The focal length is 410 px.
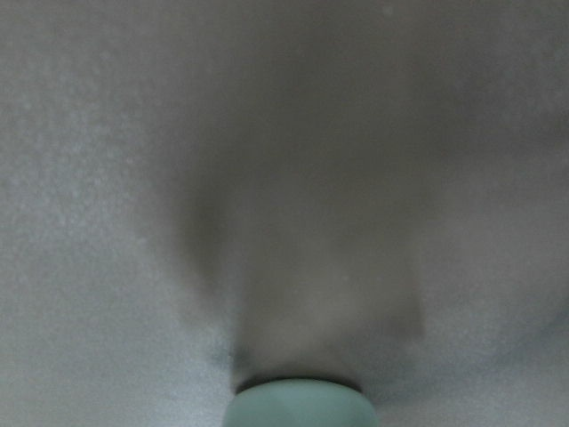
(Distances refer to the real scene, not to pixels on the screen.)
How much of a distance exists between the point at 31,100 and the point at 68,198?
0.076 ft

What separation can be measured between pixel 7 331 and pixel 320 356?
9.8cm

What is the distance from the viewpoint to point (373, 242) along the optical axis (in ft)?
0.313

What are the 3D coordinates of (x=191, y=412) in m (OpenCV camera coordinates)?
(-0.040, 0.084, 0.176)

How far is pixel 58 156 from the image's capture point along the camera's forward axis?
0.256 feet

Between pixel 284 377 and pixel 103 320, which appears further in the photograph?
pixel 284 377

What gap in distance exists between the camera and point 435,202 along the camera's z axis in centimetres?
8.6

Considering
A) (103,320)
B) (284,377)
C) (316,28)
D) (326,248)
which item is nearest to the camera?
(316,28)

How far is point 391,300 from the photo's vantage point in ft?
0.369

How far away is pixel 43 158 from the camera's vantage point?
7.8 cm

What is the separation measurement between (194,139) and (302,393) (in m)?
0.104

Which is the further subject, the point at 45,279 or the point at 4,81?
the point at 45,279

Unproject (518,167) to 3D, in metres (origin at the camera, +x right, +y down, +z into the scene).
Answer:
(0.045, -0.009, 0.079)

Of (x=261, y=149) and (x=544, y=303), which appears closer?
(x=261, y=149)

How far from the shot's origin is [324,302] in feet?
0.373

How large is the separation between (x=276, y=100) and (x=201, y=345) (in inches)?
3.60

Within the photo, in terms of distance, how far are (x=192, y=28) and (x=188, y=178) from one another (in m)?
0.030

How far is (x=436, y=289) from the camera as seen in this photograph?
109 millimetres

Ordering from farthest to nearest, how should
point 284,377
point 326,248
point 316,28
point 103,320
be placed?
point 284,377, point 103,320, point 326,248, point 316,28

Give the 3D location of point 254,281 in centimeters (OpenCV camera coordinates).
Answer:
(-0.8, 1.7, 10.7)

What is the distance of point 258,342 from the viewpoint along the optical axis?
0.131 metres

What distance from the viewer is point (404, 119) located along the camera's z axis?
7.2cm
